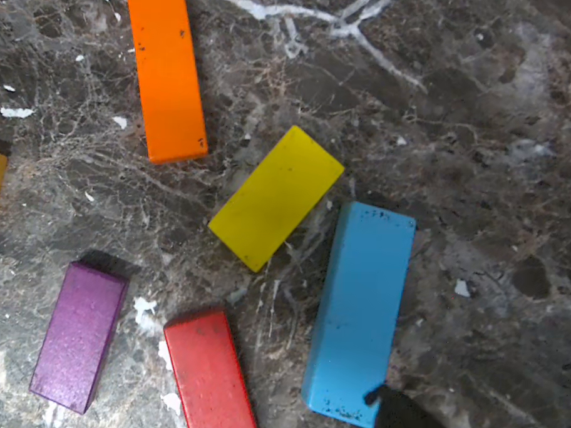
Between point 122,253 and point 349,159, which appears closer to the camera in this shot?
point 122,253

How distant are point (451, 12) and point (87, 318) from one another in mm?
226

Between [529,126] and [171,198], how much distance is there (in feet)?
0.563

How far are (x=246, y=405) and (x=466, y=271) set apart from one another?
116mm

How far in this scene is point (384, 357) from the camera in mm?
206

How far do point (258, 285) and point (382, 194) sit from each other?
2.82 inches

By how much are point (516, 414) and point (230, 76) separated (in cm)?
19.0

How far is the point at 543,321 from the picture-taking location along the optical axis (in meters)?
0.235

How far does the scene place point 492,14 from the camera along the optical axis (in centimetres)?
24.0

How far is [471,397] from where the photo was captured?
22.8cm

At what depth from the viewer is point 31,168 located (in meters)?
0.192

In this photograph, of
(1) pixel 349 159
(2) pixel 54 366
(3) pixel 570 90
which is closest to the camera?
(2) pixel 54 366

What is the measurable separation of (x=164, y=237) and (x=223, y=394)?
0.232 feet

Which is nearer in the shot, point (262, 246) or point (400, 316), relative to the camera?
point (262, 246)

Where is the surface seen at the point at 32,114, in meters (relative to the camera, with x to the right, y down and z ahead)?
(-0.132, -0.048, 0.193)

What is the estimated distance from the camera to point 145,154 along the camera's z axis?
0.204m

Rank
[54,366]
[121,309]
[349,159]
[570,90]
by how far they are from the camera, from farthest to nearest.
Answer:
[570,90], [349,159], [121,309], [54,366]

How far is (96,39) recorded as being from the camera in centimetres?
20.2

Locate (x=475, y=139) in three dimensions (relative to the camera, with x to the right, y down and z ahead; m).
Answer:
(0.084, -0.035, 0.235)

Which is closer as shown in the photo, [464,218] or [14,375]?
[14,375]

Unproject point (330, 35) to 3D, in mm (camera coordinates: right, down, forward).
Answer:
(20, -85, 225)

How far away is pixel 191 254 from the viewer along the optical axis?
207 millimetres

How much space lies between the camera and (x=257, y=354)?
0.690 feet
